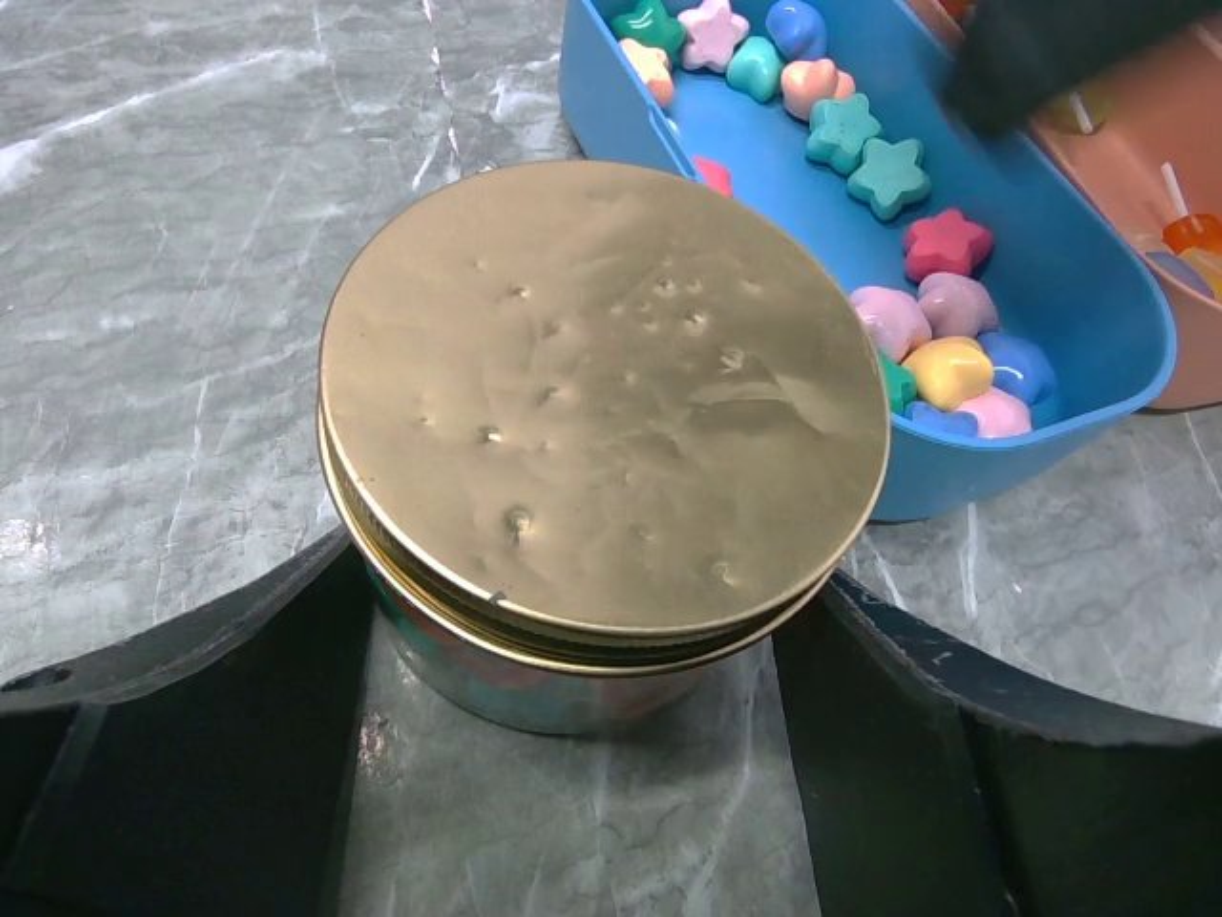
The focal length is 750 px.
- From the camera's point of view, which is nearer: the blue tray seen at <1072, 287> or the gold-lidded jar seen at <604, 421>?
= gold-lidded jar
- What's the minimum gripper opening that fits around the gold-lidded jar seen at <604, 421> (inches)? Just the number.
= 3.2
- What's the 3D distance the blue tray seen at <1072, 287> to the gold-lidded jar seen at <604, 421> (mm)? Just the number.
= 158
